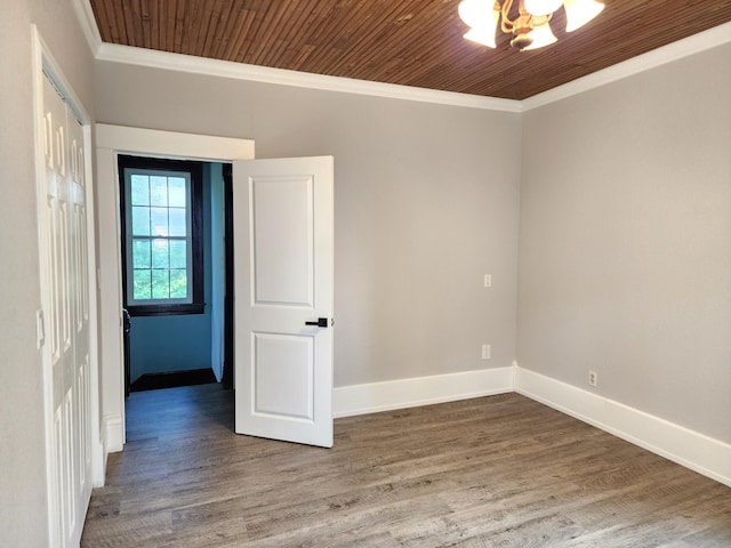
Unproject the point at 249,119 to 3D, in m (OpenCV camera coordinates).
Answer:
(-0.87, -1.16, 3.43)

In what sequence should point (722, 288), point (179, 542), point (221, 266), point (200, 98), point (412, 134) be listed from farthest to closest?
point (221, 266) > point (412, 134) > point (200, 98) > point (722, 288) > point (179, 542)

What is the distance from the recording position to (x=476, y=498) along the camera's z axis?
103 inches

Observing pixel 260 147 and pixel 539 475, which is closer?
pixel 539 475

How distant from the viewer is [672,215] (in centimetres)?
304

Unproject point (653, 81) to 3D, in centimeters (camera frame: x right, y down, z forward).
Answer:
(197, -131, 313)

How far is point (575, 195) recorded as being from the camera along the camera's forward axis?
148 inches

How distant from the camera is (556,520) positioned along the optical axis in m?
2.42

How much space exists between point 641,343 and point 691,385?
41 centimetres

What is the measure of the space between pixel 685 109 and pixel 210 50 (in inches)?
123

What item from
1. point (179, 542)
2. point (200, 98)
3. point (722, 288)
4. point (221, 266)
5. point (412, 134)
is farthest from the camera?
point (221, 266)

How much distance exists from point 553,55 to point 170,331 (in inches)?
203

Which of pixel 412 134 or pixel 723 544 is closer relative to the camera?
pixel 723 544

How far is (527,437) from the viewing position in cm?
342

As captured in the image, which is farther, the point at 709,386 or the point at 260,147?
the point at 260,147

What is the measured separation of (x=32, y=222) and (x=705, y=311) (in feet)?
11.5

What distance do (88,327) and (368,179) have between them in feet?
7.43

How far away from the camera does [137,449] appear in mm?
3164

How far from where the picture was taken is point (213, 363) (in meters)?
6.06

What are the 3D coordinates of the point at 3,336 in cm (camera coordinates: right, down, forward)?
(-90, 15, 114)

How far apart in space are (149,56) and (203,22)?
2.25ft

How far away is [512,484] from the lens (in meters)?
2.77

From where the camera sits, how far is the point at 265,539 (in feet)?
7.36
